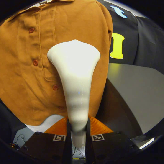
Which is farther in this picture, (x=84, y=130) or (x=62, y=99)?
(x=62, y=99)

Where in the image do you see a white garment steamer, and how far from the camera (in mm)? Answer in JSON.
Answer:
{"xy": [75, 75], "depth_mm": 104}

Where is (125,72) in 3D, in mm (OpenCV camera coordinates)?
(146, -39, 218)

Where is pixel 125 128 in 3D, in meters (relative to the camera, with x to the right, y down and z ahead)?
(0.081, 0.094, 0.090)

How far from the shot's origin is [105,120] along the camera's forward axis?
18.4cm

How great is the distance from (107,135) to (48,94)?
151 millimetres

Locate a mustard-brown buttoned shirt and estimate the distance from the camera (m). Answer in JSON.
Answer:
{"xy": [27, 68], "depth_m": 0.131}

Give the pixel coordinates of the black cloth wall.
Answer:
(150, 41)

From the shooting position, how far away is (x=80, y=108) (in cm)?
10.4

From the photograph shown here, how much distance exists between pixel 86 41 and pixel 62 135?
18.3cm

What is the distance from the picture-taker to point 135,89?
5.42 inches

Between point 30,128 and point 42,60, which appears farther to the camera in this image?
point 30,128

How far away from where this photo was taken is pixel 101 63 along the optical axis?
156 millimetres

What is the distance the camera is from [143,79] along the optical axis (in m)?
0.180

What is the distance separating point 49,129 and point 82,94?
0.078m

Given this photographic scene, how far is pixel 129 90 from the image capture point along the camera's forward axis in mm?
135

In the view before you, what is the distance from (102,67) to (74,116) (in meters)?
0.126

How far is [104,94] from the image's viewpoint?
192 millimetres

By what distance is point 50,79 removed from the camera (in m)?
0.147

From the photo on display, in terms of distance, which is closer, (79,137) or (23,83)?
(79,137)
